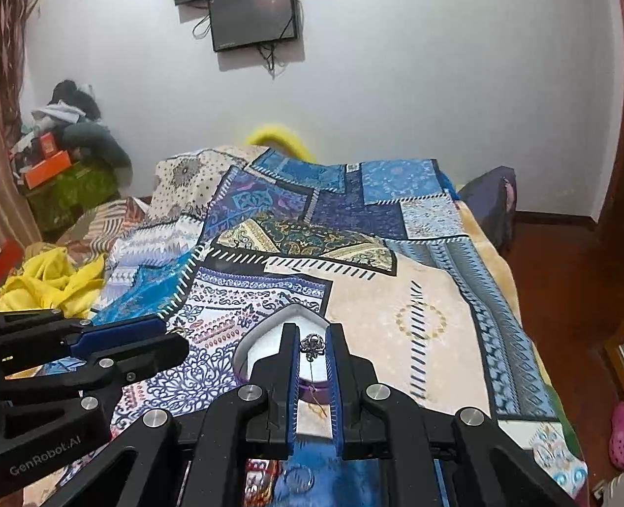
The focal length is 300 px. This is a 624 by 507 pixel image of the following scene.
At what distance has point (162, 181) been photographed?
27.36 inches

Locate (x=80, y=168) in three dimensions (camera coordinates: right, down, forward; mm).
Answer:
(-1273, -478, 1276)

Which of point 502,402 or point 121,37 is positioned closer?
point 502,402

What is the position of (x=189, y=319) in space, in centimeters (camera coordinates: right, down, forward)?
(-14.2, 7.6, 32.6)

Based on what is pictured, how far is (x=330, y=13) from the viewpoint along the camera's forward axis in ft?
3.444

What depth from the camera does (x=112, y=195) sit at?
5.097 ft

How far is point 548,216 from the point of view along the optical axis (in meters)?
1.487

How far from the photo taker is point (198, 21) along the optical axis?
3.576ft

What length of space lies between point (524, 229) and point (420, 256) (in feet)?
4.837

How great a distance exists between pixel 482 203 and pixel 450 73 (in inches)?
24.98

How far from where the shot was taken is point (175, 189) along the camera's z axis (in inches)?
25.68

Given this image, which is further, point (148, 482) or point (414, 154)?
point (414, 154)

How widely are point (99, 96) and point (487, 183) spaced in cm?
219.2

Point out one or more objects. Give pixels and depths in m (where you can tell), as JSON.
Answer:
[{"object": "bedspread", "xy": [429, 288], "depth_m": 0.348}, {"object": "red trinket", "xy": [260, 480], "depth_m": 0.175}, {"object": "small silver ornate earring", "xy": [313, 345]}]

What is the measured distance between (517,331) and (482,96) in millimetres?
1366

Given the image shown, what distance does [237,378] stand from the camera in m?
0.237

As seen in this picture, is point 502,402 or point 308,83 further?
point 308,83

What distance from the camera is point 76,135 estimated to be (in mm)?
1184
